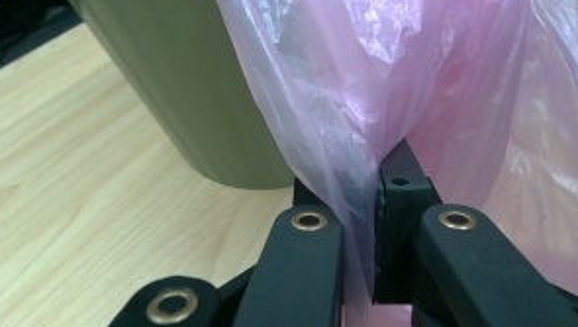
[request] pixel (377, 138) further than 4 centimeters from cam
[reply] yes
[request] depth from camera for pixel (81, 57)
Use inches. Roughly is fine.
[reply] 17 inches
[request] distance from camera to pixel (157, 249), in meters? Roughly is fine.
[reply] 0.26 meters
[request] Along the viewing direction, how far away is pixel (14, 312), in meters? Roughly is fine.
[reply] 0.25 meters
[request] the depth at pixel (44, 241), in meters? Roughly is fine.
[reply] 0.28 meters
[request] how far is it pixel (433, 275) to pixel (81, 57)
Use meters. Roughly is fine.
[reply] 0.45 meters
